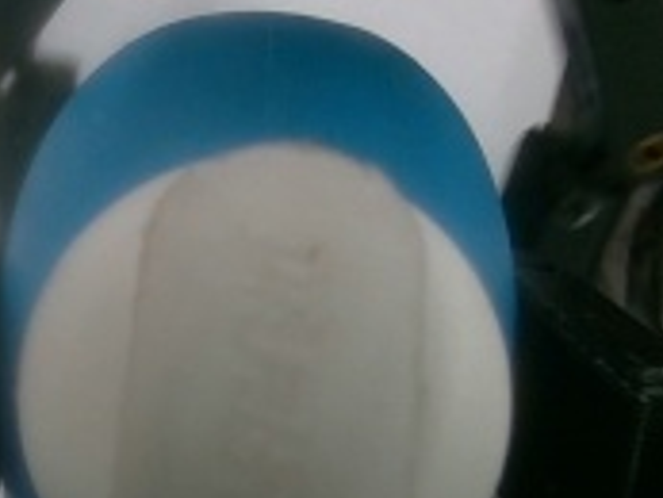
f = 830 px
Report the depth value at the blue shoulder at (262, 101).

0.077 meters

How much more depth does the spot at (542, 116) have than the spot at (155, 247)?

0.325 meters

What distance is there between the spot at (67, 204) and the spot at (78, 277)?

0.010 meters

